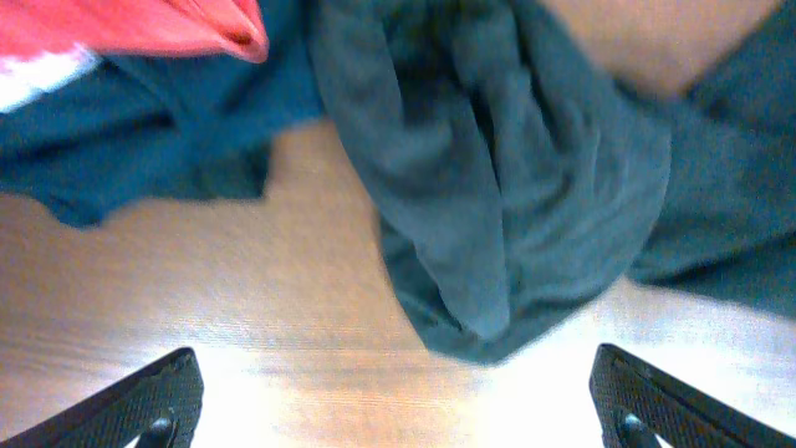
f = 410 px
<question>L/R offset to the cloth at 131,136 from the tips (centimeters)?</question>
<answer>left: 15.6 cm</answer>
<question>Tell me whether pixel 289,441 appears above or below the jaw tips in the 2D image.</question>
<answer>below</answer>
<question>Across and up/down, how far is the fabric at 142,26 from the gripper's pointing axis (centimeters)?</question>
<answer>left: 12.3 cm, up: 7.3 cm</answer>
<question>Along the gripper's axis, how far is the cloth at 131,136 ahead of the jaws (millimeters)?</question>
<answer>161 mm</answer>
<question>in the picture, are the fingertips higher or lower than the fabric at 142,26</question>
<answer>lower</answer>
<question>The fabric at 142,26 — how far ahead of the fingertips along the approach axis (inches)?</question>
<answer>5.7 in</answer>
